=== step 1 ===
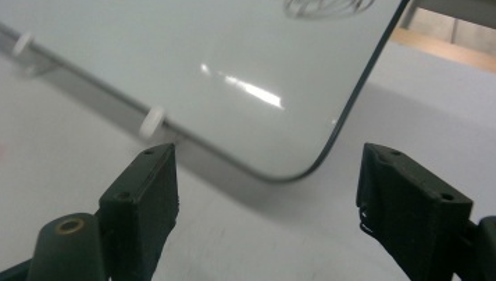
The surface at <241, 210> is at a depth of 20 centimetres.
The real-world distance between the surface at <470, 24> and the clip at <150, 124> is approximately 211 centimetres.
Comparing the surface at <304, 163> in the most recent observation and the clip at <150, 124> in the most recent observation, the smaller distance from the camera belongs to the surface at <304, 163> in the most recent observation.
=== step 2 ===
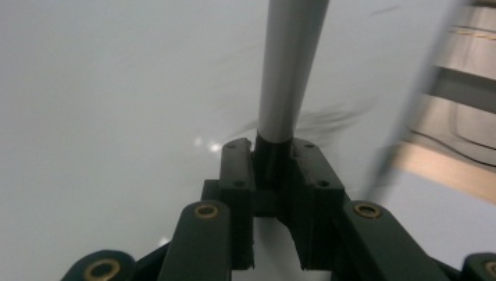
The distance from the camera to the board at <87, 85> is 18 centimetres.
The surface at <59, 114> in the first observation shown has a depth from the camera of 26 centimetres.
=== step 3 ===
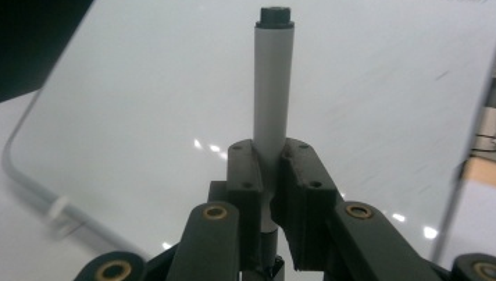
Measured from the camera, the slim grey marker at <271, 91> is 9 centimetres away.
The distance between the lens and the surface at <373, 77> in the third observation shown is 23 centimetres.
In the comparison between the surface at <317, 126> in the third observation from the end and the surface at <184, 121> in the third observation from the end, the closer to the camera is the surface at <317, 126> in the third observation from the end.
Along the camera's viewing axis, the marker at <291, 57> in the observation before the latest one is 7 centimetres out.
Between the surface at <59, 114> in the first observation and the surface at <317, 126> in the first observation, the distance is 22 centimetres.
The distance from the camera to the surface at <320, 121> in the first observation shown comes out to 18 centimetres.
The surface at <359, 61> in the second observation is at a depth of 13 centimetres.
